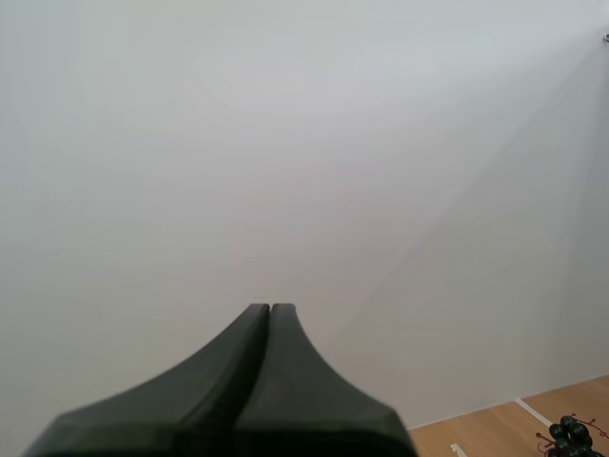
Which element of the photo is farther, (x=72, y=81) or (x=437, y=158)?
(x=437, y=158)

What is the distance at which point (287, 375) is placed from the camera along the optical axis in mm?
71

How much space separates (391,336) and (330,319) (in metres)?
0.111

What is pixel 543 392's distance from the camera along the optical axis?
26.79 inches

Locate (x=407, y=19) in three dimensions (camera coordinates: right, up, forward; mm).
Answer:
(149, 323, 568)

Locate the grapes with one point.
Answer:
(567, 434)

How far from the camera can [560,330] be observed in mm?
677

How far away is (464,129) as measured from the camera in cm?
60.0

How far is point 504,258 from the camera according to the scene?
0.639m

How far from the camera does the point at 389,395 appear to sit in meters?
0.627

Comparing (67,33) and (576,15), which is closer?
(67,33)

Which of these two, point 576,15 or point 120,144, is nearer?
point 120,144

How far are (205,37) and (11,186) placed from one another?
324 millimetres

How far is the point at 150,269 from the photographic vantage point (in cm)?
53.2

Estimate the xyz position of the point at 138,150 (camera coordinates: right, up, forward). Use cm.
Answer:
(-23.8, 10.6, 50.6)

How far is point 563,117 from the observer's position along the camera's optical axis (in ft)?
2.082

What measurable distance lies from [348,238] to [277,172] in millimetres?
150

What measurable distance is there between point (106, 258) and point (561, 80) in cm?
78.5
